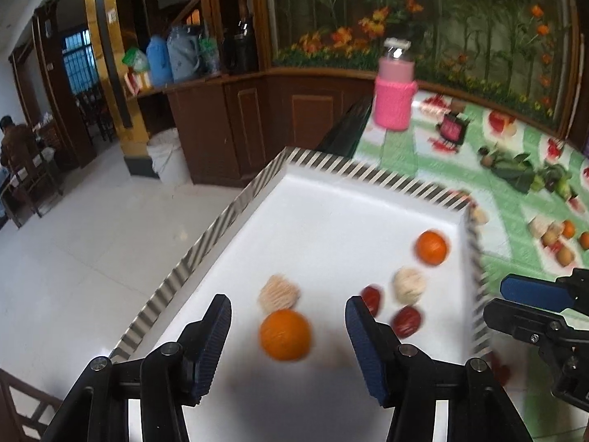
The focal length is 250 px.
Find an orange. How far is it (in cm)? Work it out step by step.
Location: (284, 335)
Opposite edges: (259, 335), (311, 335)
Span in the image = 311 - 259 = 52 px
Physical span: about 3.2 cm
Distance from the camera = focal length * physical span / span in the image = 250 * 3.2 / 52 = 15.4 cm
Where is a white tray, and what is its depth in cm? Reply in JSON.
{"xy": [298, 433], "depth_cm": 12.3}
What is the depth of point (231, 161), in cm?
146.6
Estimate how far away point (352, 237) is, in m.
0.234
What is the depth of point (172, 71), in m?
1.109
